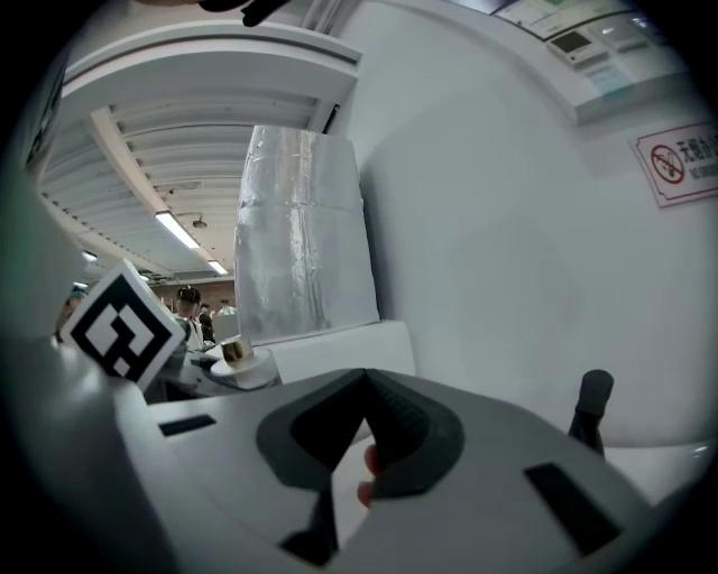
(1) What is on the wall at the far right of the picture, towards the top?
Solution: A no-smoking sign
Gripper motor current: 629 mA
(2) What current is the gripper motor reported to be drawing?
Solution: The gripper motor is drawing 629 mA.
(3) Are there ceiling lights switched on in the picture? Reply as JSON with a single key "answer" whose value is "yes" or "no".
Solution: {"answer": "yes"}
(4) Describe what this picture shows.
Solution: A fisheye view over a gripper with dark jaws shows a white wall, a tall silvery wrapped object, a black-and-white square marker and people in the background of an indoor space.
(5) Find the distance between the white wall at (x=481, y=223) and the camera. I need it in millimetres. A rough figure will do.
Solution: 286 mm
